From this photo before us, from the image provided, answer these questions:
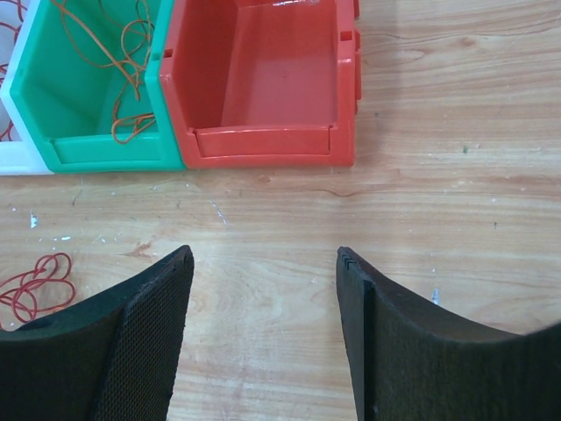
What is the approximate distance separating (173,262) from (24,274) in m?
0.251

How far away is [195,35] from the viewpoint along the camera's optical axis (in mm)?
263

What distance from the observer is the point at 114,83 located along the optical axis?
0.348 m

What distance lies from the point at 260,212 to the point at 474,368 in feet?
0.771

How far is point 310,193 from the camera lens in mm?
273

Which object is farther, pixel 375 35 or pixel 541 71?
pixel 375 35

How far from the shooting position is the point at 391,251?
0.247 m

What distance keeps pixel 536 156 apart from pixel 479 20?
116mm

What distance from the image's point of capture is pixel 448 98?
0.882 feet

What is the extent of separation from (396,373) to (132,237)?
0.876 ft

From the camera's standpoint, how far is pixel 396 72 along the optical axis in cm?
28.6

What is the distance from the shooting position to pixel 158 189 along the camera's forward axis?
307 millimetres

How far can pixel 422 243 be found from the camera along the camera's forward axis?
0.800ft

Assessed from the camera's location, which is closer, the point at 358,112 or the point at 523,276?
the point at 523,276

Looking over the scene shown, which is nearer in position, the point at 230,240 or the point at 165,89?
the point at 165,89

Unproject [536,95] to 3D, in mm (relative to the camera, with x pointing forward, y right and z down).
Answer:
(254, 174, -79)

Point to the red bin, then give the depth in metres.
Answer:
[263, 145], 0.250 metres

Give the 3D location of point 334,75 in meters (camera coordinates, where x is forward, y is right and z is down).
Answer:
(0.296, 0.043, -0.106)
